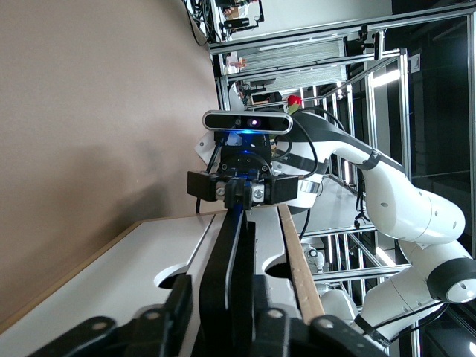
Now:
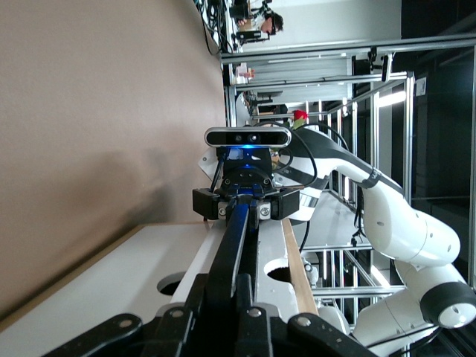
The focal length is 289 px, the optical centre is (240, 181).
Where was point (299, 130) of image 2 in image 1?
[295, 114]
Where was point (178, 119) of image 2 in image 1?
[169, 113]
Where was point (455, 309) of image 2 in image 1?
[462, 285]
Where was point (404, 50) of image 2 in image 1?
[396, 26]
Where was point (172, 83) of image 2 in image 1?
[159, 77]
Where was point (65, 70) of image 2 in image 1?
[42, 68]
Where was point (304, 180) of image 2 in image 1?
[303, 165]
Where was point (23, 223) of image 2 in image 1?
[10, 229]
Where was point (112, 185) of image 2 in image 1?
[104, 184]
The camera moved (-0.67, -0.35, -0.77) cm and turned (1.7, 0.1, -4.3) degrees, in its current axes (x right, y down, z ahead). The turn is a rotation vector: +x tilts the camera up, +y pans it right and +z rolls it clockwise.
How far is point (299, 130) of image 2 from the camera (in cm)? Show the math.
In image 1: (295, 114)
Lens distortion: small
With the camera's turn undone = (295, 114) rotated by (-1.7, -0.1, 4.3) degrees = (299, 127)
Disparity in y = 127 − 130 = -3 px, too small to triangulate
Estimated depth ≈ 53.2 cm
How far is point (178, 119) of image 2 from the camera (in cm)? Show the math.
In image 1: (169, 113)
Lens distortion: small
With the camera's turn undone = (169, 113) rotated by (-1.7, -0.1, 4.3) degrees = (174, 117)
Disparity in x = 174 − 178 = -4 px, too small to triangulate
Estimated depth ≈ 62.5 cm
